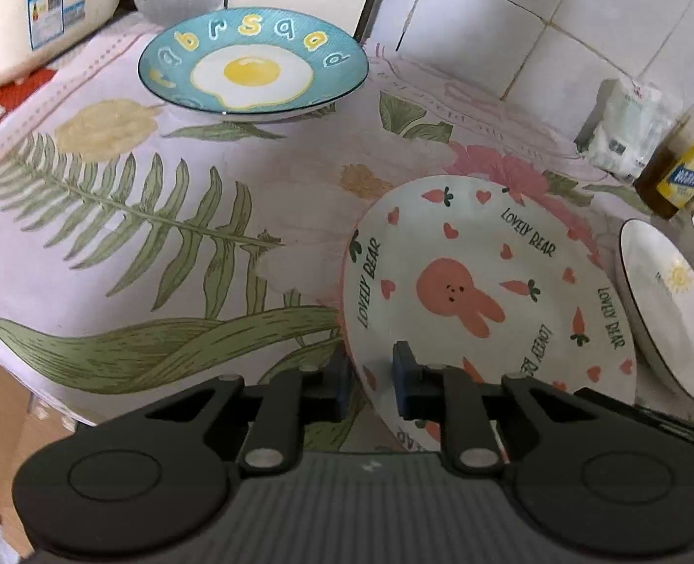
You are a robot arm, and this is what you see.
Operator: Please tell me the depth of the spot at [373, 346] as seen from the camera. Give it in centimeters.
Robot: 15.9 cm
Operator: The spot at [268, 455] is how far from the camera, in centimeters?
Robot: 6.3 cm
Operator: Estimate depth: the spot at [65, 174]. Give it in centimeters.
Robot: 18.9 cm
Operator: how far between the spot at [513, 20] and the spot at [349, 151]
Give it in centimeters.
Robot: 28.8 cm
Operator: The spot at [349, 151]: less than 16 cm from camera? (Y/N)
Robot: N
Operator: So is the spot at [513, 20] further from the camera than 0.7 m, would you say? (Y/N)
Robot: N
